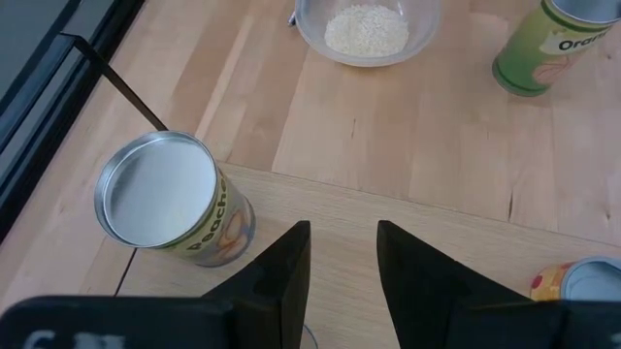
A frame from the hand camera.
**Still short of the can seen at [173, 209] after the jaws advance 0.025 m straight ahead? Write 1 for yes and 0 for no.**
1

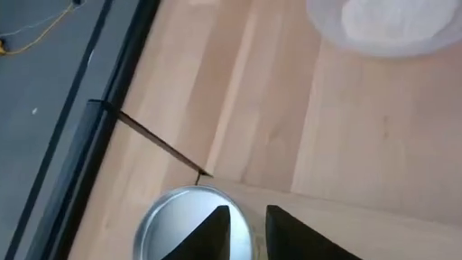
**Still short of the can after the jaws advance 0.02 m straight ahead? Write 1 for yes and 0 for no.**
1

